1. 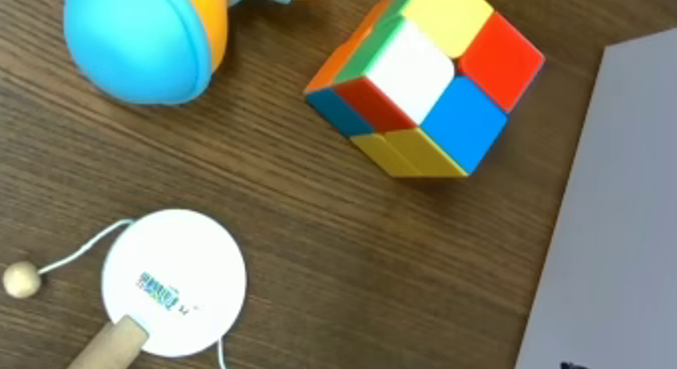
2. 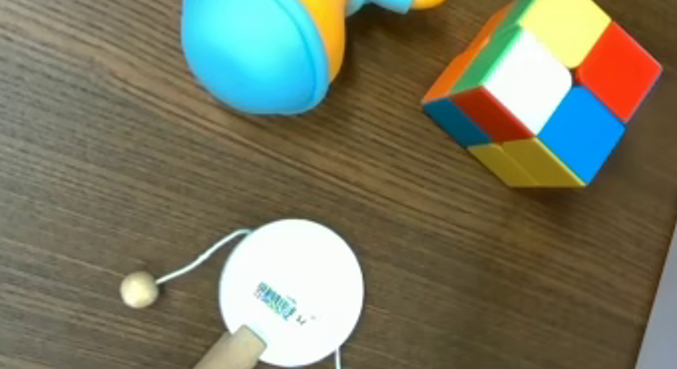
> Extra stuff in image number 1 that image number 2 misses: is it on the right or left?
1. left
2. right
2
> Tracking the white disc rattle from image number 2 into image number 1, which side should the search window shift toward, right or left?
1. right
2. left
2
